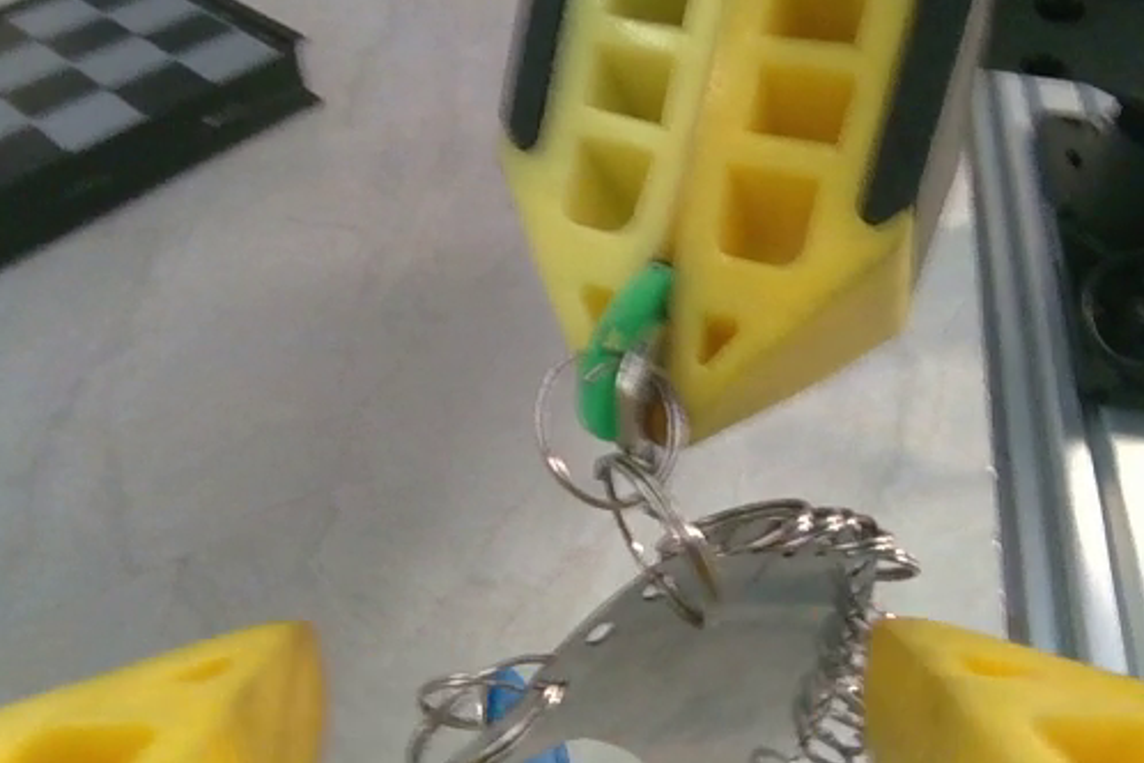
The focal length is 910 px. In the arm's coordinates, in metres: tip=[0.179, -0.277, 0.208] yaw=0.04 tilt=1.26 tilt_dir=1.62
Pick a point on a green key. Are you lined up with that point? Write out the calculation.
Green key: pixel (628, 338)
Where the gripper would land if it went straight down: below the image
Error right in the image ≈ 0.005 m
Error up in the image ≈ 0.031 m
Image right, in the arm's axes = (cos(yaw), sin(yaw)) = (cos(0.04), sin(0.04)) = (0.999, 0.040)
Image up, in the arm's axes = (-sin(yaw), cos(yaw)) = (-0.040, 0.999)
Move = error right × image right + error up × image up = 0.005 × (0.999, 0.040) + 0.031 × (-0.040, 0.999) = (0.004, 0.031) m
Target = tip + move = (0.179, -0.277) + (0.004, 0.031) = (0.183, -0.246) m
Distance to move = √(0.004² + 0.031²) = 0.031 m
Lined up (within 0.02 m)? 0.031 ≥ 0.02, so no
